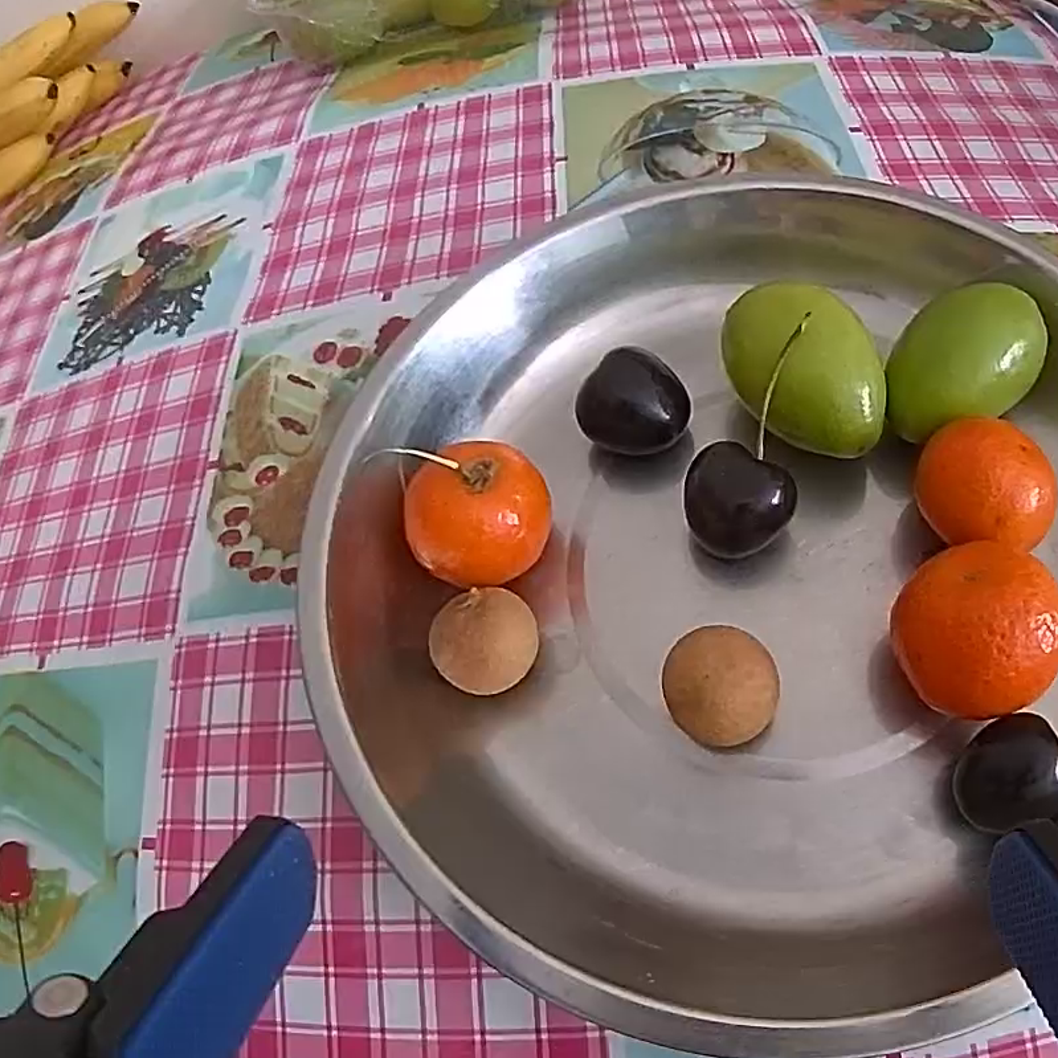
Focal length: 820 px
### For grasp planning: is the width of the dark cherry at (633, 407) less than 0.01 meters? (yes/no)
no

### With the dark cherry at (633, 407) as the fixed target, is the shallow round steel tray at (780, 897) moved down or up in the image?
up

